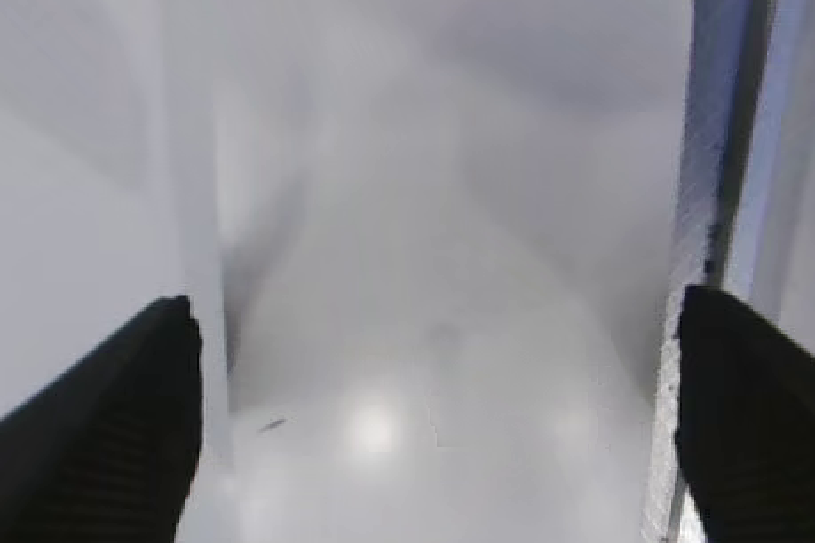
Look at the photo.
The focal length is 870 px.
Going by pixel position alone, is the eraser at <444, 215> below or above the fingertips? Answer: above
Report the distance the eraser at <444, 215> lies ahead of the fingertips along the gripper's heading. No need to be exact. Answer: 1 cm
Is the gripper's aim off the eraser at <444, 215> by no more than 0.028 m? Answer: yes
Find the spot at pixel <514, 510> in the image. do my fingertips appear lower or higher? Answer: higher
